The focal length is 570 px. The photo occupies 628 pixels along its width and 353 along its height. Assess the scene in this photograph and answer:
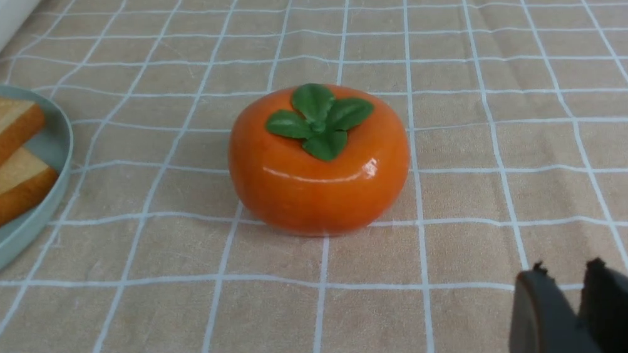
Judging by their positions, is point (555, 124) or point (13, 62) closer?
point (555, 124)

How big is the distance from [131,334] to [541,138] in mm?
247

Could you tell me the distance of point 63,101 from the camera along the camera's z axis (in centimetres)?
39.6

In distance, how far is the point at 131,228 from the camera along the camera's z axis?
0.307 metres

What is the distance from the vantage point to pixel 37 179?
0.319m

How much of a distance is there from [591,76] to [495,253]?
175mm

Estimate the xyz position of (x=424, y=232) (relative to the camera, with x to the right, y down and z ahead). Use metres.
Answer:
(0.056, 0.029, 0.288)

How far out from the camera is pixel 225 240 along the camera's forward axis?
293 millimetres

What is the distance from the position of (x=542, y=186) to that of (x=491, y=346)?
10.6 centimetres

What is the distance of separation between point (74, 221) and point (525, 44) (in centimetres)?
32.4

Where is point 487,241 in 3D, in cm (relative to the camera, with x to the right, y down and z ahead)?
(8.7, 3.3, 28.1)

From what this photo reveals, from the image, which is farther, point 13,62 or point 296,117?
point 13,62

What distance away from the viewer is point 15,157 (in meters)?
0.328

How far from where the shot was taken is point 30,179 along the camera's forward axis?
1.039 ft

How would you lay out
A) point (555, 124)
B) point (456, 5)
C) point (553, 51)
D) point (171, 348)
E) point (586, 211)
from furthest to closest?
point (456, 5) > point (553, 51) > point (555, 124) > point (586, 211) > point (171, 348)

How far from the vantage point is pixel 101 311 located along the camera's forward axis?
27.3 cm

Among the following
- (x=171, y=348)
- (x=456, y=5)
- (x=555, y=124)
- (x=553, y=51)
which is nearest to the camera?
(x=171, y=348)

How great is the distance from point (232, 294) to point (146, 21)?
0.304m

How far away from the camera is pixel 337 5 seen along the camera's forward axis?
0.482 m

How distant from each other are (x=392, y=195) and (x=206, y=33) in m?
0.261

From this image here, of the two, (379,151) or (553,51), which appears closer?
(379,151)

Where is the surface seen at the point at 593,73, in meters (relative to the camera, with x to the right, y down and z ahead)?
(0.190, -0.070, 0.378)

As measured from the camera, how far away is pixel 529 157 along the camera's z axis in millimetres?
322
